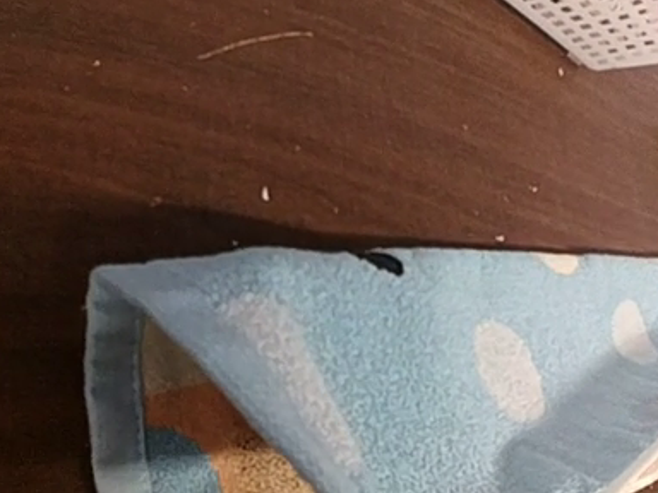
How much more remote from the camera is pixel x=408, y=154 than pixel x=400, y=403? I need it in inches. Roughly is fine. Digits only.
2
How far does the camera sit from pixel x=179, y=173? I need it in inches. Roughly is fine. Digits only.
7
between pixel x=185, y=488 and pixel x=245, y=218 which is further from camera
pixel x=245, y=218
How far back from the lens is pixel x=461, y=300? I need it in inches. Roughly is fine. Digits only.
8
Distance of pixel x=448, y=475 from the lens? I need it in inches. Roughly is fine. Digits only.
7
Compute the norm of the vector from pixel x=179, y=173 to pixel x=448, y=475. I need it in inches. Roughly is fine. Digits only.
5
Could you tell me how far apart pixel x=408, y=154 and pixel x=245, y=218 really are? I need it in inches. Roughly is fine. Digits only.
3
